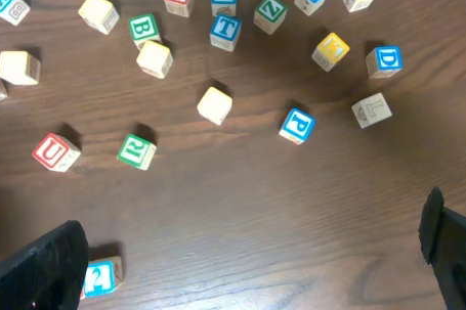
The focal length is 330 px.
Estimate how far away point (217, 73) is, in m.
0.420
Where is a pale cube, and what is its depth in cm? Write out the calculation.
Location: (371, 109)
Edge pixels: (356, 118), (385, 103)
Apparent size = √((385 - 356)² + (118 - 103)²) = 33 px
Physical size ≈ 3.8 cm
Distance from the camera = focal length · physical size / apparent size = 330 · 3.8 / 33 = 38.0 cm
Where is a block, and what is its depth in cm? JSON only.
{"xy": [2, 1], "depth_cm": 38.9}
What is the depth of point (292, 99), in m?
0.419
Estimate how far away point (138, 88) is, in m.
0.409
